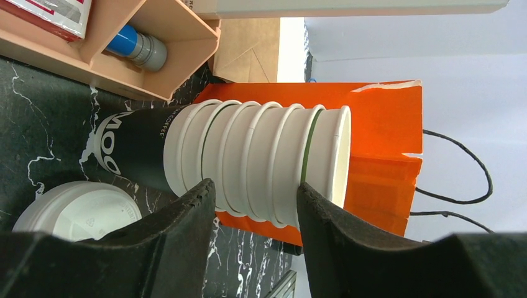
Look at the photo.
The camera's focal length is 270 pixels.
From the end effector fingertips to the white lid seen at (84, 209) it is 14 centimetres.
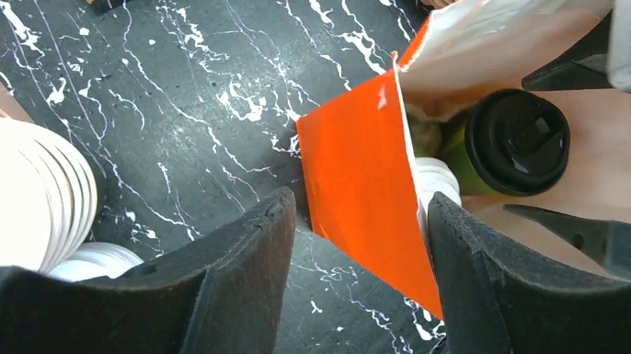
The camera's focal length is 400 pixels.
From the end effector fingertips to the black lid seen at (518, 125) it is 19 centimetres.
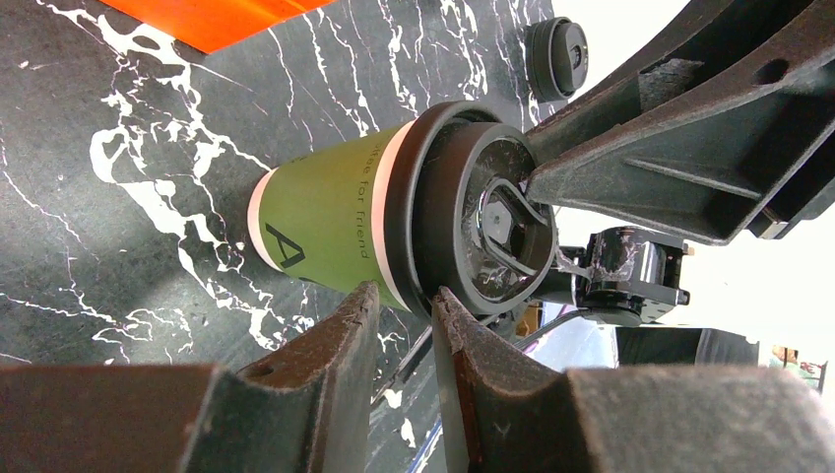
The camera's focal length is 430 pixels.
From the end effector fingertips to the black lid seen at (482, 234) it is 4 centimetres.
